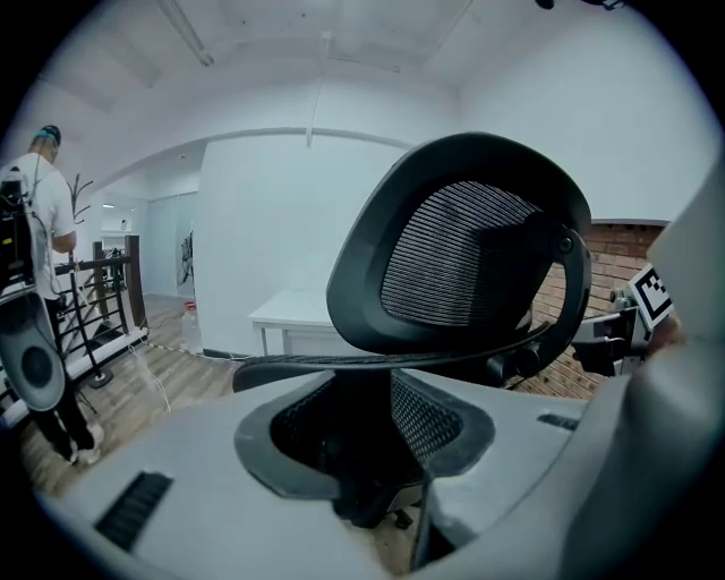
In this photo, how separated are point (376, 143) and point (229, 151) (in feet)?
4.43

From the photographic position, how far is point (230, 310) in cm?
136.5

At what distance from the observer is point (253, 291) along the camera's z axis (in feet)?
4.49

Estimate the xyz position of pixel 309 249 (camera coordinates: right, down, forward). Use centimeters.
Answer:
(-45.0, -32.2, 137.1)

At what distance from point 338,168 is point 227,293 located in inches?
58.72

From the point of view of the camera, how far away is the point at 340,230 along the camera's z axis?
54.15 inches

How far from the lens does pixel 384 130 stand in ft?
3.93

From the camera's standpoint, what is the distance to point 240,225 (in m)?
1.24

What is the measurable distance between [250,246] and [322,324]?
1.02 meters

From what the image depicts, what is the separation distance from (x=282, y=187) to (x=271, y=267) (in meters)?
0.69

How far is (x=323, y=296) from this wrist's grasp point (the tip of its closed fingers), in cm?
124.8

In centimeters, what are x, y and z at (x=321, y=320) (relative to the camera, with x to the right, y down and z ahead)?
(-22.3, 16.6, 87.1)

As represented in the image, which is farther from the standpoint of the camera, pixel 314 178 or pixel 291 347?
pixel 291 347

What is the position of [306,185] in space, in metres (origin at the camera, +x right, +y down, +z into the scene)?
(-0.475, -0.856, 1.255)

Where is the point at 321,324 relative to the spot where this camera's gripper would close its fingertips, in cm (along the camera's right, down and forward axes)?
(-22.7, 13.3, 74.4)

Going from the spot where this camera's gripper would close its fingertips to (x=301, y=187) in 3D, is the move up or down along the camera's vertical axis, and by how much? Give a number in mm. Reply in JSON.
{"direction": "up", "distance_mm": 890}

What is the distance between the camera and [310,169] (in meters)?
1.23

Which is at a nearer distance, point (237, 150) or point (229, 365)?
point (237, 150)

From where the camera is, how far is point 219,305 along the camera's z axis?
1.34 meters

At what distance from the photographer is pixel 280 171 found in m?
1.19

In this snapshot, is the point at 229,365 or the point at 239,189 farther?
the point at 229,365

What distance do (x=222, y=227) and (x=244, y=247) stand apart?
0.29 metres

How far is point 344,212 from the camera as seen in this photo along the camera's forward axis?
4.425ft

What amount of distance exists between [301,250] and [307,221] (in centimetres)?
24.9
